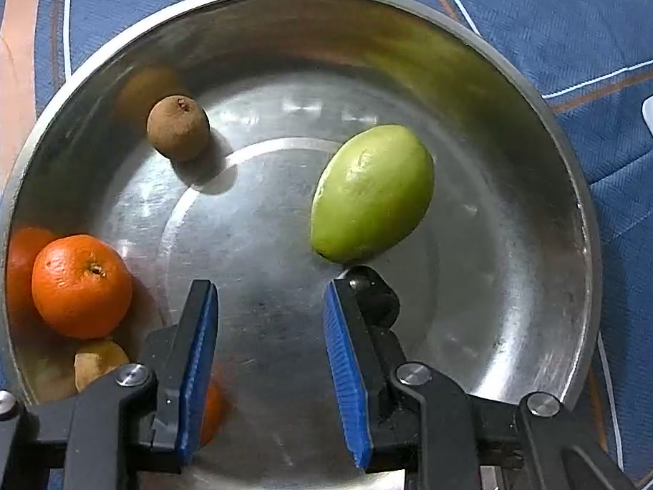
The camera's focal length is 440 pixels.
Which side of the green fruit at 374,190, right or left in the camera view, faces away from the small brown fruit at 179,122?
right
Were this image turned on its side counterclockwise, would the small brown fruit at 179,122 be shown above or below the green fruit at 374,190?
below
